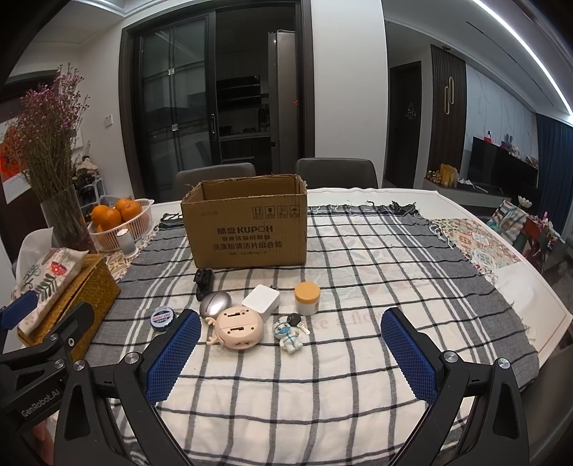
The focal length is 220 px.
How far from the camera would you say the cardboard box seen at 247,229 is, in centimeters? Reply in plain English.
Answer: 39.2 centimetres or so.
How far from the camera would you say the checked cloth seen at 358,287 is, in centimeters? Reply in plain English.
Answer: 38.8 centimetres or so.
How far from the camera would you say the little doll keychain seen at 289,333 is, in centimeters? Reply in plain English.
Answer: 29.0 centimetres or so.
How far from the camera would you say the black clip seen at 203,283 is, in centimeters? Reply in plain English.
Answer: 36.5 centimetres or so.
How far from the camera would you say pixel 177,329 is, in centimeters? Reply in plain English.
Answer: 8.4 centimetres or so.
